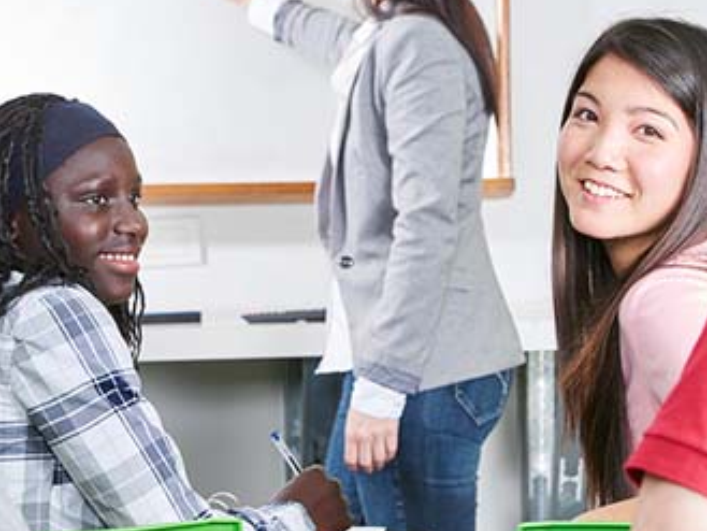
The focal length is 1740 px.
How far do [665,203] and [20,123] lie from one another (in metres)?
0.80

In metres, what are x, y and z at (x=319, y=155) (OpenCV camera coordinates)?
(-0.08, -0.24, 3.88)

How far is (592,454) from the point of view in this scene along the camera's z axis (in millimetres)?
2091

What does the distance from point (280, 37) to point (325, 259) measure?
50 cm

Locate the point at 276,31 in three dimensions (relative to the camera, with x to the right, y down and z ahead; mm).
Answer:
(-170, -515, 3843)

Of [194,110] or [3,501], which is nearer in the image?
[3,501]

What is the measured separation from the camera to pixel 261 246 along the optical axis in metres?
3.88

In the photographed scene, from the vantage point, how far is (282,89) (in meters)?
3.89

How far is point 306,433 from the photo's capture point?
12.3 feet

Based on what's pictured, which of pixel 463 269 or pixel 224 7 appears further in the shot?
pixel 224 7

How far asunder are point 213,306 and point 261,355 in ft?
1.27

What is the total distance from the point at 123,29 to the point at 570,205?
1.95 metres

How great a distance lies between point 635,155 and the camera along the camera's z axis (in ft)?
6.84

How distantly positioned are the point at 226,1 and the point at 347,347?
1.15 m

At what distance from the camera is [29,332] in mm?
1948

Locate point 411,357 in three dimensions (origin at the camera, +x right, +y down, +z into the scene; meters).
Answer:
(0.09, 0.15, 2.81)

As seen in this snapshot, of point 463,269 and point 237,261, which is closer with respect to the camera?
point 463,269

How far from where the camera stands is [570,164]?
214 centimetres

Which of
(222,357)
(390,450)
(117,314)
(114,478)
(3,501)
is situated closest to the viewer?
(3,501)

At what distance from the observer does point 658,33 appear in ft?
6.91

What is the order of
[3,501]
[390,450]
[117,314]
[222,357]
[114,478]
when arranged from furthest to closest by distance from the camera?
1. [222,357]
2. [390,450]
3. [117,314]
4. [114,478]
5. [3,501]

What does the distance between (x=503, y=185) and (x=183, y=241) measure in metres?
0.73

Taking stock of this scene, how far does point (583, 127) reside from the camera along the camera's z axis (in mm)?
2154
